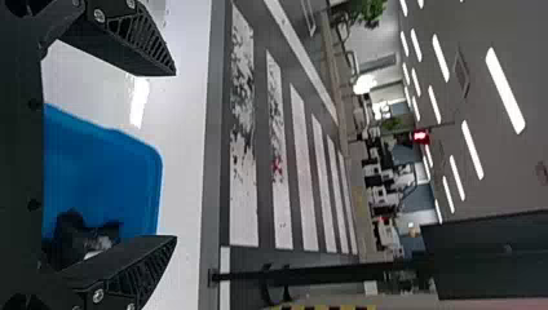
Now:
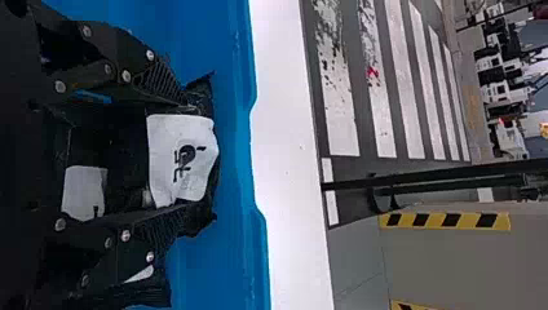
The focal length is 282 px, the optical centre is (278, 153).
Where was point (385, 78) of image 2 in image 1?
[288, 175]
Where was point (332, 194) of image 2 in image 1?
[227, 285]
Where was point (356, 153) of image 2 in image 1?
[255, 242]
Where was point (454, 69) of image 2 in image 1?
[346, 172]
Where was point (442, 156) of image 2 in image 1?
[334, 249]
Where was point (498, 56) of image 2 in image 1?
[378, 165]
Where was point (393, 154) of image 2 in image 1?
[290, 245]
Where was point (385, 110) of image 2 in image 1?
[286, 204]
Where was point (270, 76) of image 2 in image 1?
[172, 203]
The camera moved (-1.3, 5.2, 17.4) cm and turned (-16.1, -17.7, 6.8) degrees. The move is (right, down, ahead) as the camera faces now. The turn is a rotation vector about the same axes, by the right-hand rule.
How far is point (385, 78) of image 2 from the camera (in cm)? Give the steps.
Same point in image 1: (288, 175)
Lens distortion: small
With the camera's turn undone = (288, 175) rotated by (16.1, 17.7, -6.8) degrees = (378, 86)
Disparity in y = 86 - 78 = 8 px, too small to triangulate
Depth ≈ 275.4 cm
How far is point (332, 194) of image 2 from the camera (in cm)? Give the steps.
Same point in image 1: (227, 285)
Lens distortion: small
With the camera's turn undone = (227, 285) rotated by (16.1, 17.7, -6.8) degrees = (326, 197)
Disparity in x = 326 - 332 = -6 px, too small to triangulate
Depth ≈ 177.6 cm
